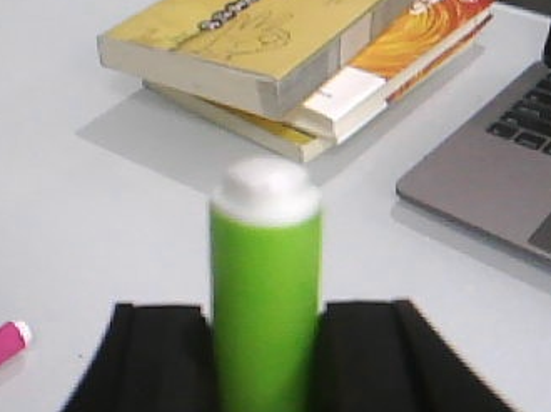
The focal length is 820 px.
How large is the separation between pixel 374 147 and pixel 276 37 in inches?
3.77

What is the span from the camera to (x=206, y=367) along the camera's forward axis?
10.5 centimetres

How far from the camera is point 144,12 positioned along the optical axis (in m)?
0.554

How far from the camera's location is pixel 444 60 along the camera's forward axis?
23.55 inches

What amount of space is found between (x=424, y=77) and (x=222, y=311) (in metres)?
0.497

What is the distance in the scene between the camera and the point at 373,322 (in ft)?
0.369

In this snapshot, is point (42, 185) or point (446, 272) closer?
point (446, 272)

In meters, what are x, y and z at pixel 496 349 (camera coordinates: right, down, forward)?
(0.105, 0.068, 0.404)

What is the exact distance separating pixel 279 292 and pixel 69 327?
32.9 centimetres

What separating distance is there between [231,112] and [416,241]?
5.94 inches

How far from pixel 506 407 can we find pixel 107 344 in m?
0.048

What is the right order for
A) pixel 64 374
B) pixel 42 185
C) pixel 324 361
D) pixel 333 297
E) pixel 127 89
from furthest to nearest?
pixel 127 89, pixel 42 185, pixel 333 297, pixel 64 374, pixel 324 361

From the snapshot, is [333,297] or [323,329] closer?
[323,329]

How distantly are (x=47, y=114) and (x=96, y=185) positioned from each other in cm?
9.4

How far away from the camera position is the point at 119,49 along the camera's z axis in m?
0.527

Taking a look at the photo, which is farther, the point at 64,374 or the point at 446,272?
the point at 446,272

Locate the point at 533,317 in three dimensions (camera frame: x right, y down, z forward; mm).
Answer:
(128, 55, 420)

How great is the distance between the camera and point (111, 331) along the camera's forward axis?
0.109 m

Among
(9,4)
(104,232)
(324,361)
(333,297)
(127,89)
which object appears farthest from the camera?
(9,4)

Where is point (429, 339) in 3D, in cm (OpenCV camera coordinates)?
(1.9, 1.7, 10.7)

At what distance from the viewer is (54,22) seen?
67.4 cm

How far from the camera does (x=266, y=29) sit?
0.519 metres

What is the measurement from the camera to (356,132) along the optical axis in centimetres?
54.6
